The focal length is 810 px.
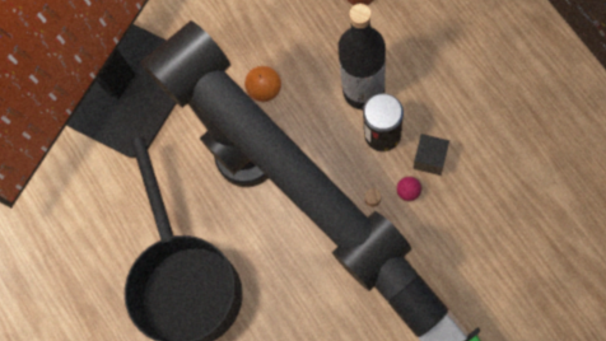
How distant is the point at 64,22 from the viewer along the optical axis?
1.190 m

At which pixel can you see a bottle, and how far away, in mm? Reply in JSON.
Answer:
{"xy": [362, 59], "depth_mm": 1245}

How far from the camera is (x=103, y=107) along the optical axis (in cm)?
147.3

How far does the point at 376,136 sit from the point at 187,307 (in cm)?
41.9

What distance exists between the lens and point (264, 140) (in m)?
1.122

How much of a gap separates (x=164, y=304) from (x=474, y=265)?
518 mm

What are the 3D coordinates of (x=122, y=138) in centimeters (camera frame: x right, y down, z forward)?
(-31.0, -5.7, 145.4)

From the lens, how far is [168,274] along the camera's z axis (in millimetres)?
1387

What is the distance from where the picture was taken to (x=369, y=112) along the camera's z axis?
1309 millimetres

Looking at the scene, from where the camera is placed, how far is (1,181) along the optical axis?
124.0 centimetres

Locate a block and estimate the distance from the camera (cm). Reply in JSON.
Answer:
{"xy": [430, 154], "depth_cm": 135.4}

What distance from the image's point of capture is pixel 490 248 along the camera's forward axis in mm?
1351

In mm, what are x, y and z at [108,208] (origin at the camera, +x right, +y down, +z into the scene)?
(-328, 64, 1432)

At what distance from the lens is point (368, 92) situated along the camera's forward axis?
1.357m

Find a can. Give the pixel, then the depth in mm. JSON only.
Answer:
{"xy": [382, 122], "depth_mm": 1302}
